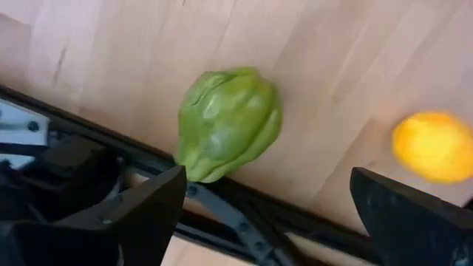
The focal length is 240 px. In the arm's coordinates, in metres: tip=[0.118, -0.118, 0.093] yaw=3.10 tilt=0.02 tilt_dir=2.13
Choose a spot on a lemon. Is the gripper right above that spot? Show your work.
Lemon: pixel (436, 145)
Going straight down, the gripper lands at: (253, 135)
Error right in the picture ≈ 0.136 m
Error up in the picture ≈ -0.012 m
Picture right, in the arm's axes = (cos(yaw), sin(yaw)) = (cos(3.10), sin(3.10)) = (-0.999, 0.042)
Picture up, in the arm's axes = (-sin(yaw), cos(yaw)) = (-0.042, -0.999)
Move = error right · picture right + error up · picture up = 0.136 · (-0.999, 0.042) + (-0.012) · (-0.042, -0.999) = (-0.135, 0.018) m
Goal = tip + move = (0.118, -0.118) + (-0.135, 0.018) = (-0.017, -0.100) m
Length of the move = √((-0.135)² + 0.018²) = 0.136 m
Lined up (within 0.02 m)? 0.136 ≥ 0.02, so no
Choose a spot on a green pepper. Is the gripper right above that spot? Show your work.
Green pepper: pixel (230, 122)
Going straight down, the gripper lands at: (253, 135)
Error right in the picture ≈ -0.015 m
Error up in the picture ≈ 0.008 m
Picture right, in the arm's axes = (cos(yaw), sin(yaw)) = (cos(3.10), sin(3.10)) = (-0.999, 0.042)
Picture up, in the arm's axes = (-sin(yaw), cos(yaw)) = (-0.042, -0.999)
Move = error right · picture right + error up · picture up = -0.015 · (-0.999, 0.042) + 0.008 · (-0.042, -0.999) = (0.015, -0.009) m
Goal = tip + move = (0.118, -0.118) + (0.015, -0.009) = (0.133, -0.127) m
Length of the move = √(0.015² + (-0.009)²) = 0.017 m
Lined up (within 0.02 m)? 0.017 < 0.02, so yes
